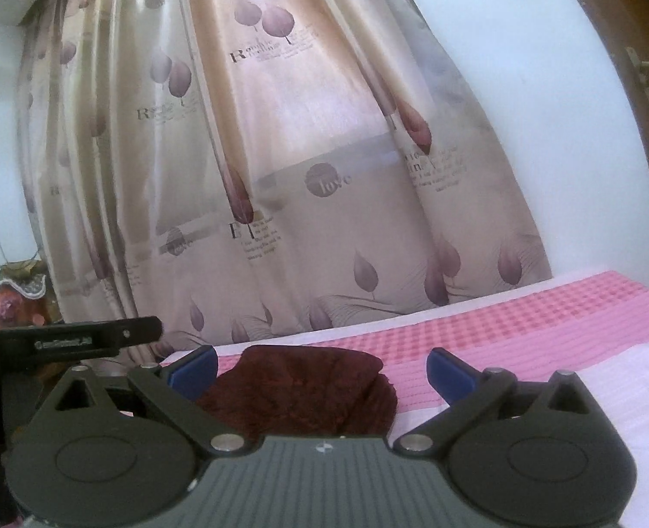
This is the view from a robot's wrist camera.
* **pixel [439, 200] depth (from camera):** 590 mm.
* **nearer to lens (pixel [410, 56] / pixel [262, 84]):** Pixel [410, 56].
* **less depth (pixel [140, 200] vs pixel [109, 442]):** Pixel [109, 442].
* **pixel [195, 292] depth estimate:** 849 mm.
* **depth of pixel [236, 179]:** 691 mm.
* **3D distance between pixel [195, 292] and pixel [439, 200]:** 670 mm.
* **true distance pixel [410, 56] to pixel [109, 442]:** 743 mm.
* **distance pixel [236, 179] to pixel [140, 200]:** 359 mm.
